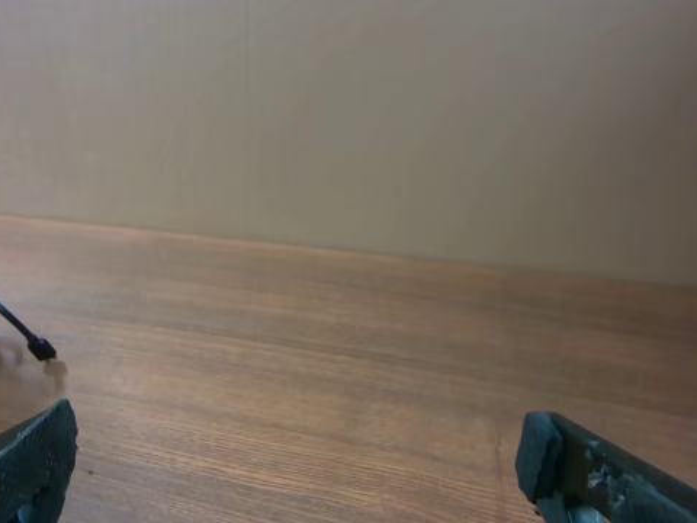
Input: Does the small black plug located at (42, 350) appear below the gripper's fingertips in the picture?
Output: no
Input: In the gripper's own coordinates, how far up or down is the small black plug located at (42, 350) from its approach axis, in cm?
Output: down by 16.8
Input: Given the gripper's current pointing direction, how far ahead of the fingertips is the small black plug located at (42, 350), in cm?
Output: 26.2
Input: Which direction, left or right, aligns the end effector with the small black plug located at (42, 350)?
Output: left
